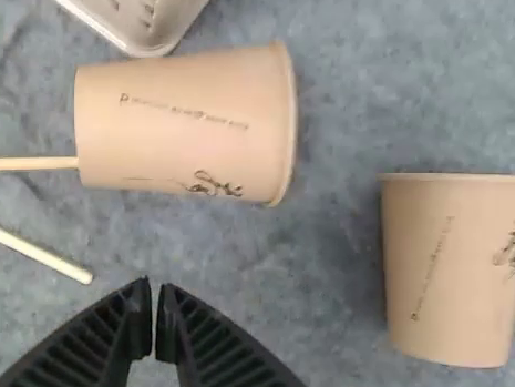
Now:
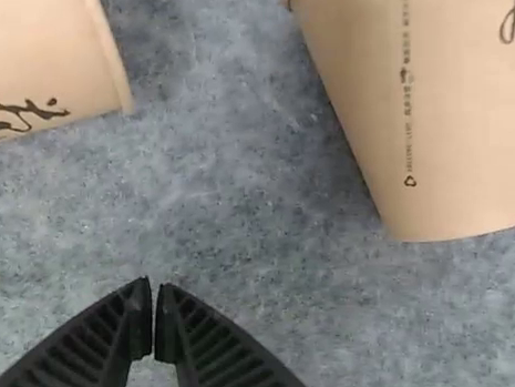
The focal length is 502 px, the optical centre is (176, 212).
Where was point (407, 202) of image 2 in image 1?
[407, 327]
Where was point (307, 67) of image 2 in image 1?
[376, 214]
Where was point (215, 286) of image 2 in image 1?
[268, 330]
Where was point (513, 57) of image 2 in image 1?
[495, 273]
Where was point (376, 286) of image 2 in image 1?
[366, 369]
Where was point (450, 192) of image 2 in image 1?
[434, 332]
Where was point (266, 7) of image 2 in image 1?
[365, 169]
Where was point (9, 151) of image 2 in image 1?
[177, 199]
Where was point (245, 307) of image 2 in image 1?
[282, 350]
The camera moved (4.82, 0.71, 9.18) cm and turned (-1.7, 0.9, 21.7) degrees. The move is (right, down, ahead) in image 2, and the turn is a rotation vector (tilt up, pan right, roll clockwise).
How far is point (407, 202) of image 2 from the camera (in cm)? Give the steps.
In image 1: (407, 327)
Lens distortion: small
Corrected for the turn = (407, 327) rotated by (1.7, -0.9, -21.7) degrees = (420, 220)
Shift in y = 220 - 202 = 18 px
Pixels from centre = 220 - 212 = 8 px
Depth = (focal length * move down - pixels from centre * move ahead) / shift = (502 * 0.71 - 8 * 9.18) / 18 = (356.42 - 73.44) / 18 = 282.98 / 18 = 15.7 cm
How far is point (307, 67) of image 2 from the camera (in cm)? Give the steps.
In image 1: (376, 214)
Lens distortion: small
Corrected for the turn = (376, 214) rotated by (1.7, -0.9, -21.7) degrees = (351, 127)
Shift in y = 127 - 67 = 60 px
Pixels from centre = 127 - 212 = -85 px
Depth = (focal length * move down - pixels from centre * move ahead) / shift = (502 * 0.71 - (-85) * 9.18) / 60 = (356.42 - (-780.3)) / 60 = 1136.72 / 60 = 18.9 cm
